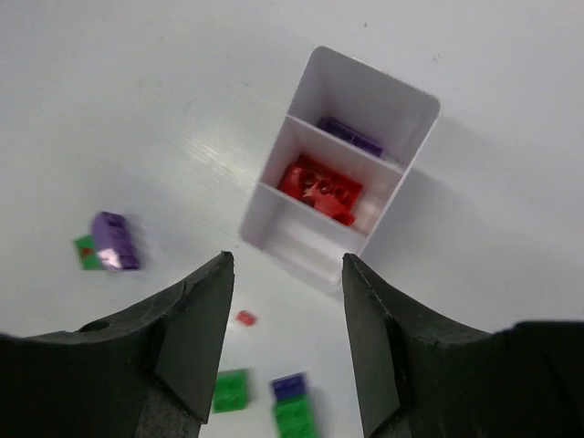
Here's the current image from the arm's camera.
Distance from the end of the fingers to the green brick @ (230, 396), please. 25.2 cm
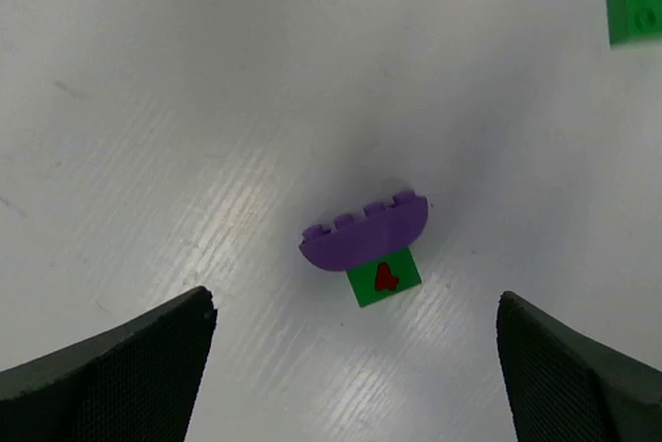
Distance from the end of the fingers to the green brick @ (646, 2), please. 22.0 cm
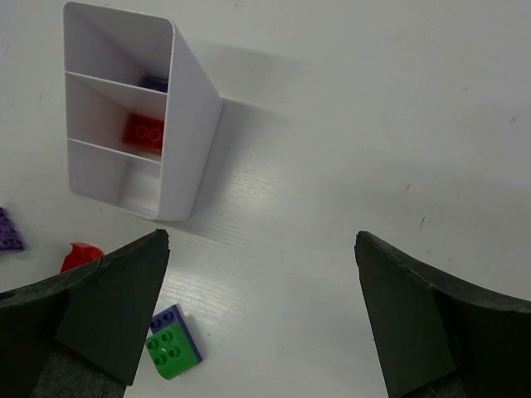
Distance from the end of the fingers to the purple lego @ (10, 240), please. 36.1 cm
